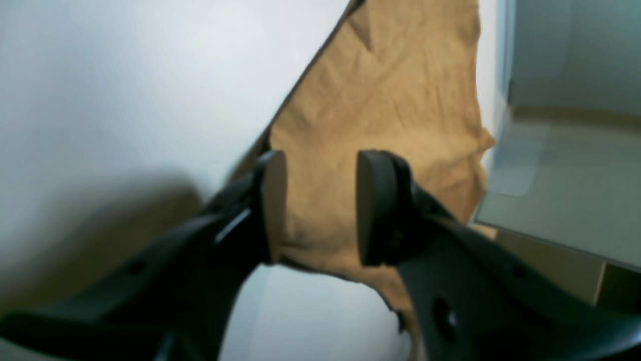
Q1. Depth of the point at (347, 337) from the viewer in centimetres? Roughly is fine.
A1. 29 cm, roughly.

Q2. What is the distance between the camera and the point at (384, 299) in centimetres? Roughly is fine.
A2. Estimated at 33 cm.

Q3. From the camera, how far is the point at (65, 207) in centimetres? Roughly is fine.
A3. Estimated at 10 cm.

Q4. Which one is farther, camera-wise: the point at (33, 37) or the point at (465, 281)?
A4. The point at (33, 37) is farther.

Q5. Estimate depth: the point at (528, 126). (in centimetres) Roughly is fine.
A5. About 80 cm.

Q6. Work out how far the point at (497, 207) is from the camera's viewpoint. (in centimetres) Roughly is fine.
A6. That's 75 cm.

